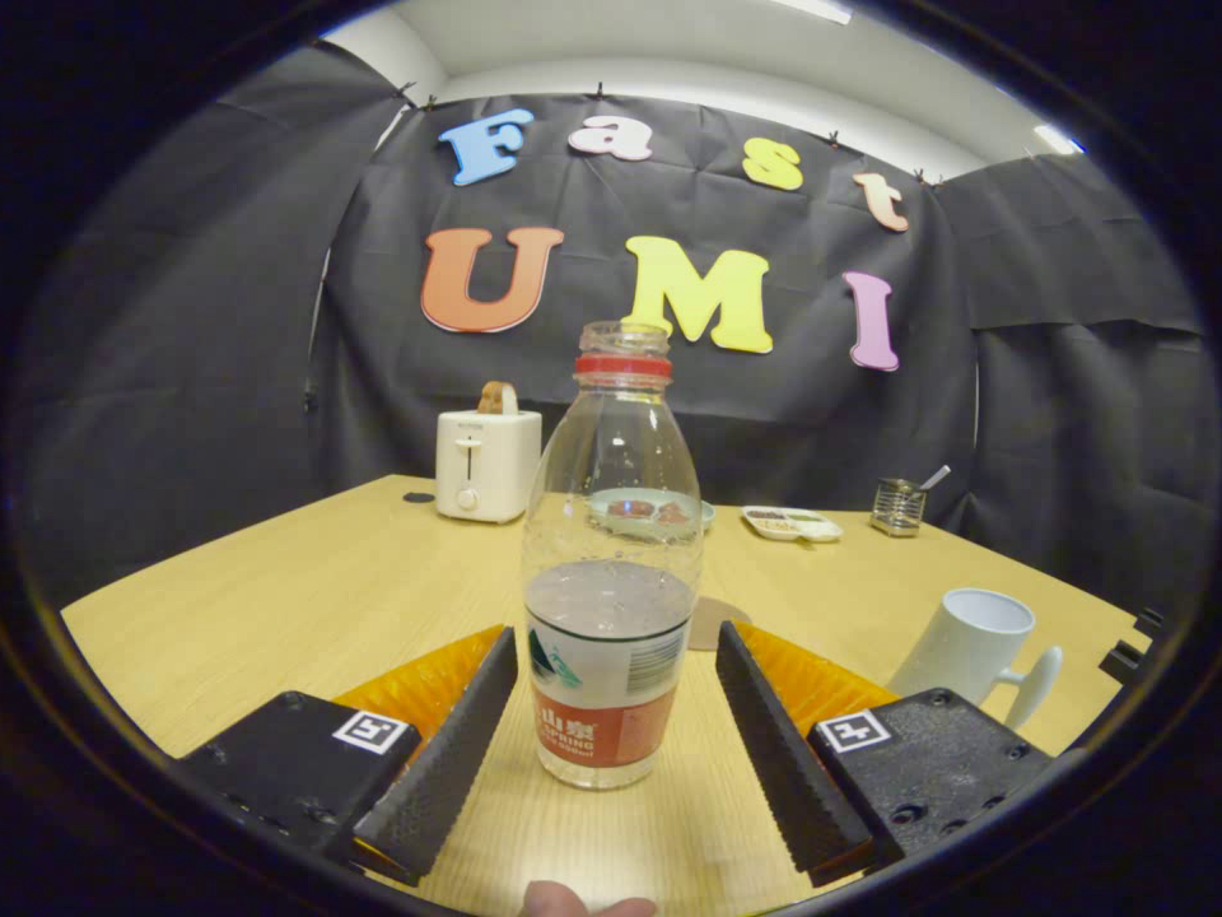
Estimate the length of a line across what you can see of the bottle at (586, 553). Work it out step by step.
Physical size ≈ 5.9 cm
Opposite edges: (524, 549), (700, 561)
Size in pixels = √((700 − 524)² + (561 − 549)²) = 176 px
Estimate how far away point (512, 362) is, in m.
0.83
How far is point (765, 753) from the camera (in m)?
0.08
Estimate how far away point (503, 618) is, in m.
0.32
